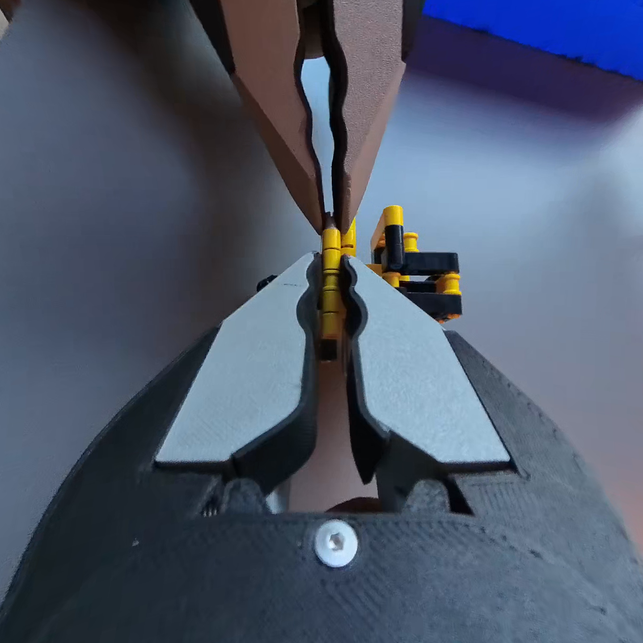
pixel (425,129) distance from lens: 24.0 cm
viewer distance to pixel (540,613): 4.6 cm
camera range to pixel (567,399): 20.9 cm
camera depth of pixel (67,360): 16.7 cm
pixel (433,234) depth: 22.0 cm
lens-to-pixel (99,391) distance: 16.7 cm
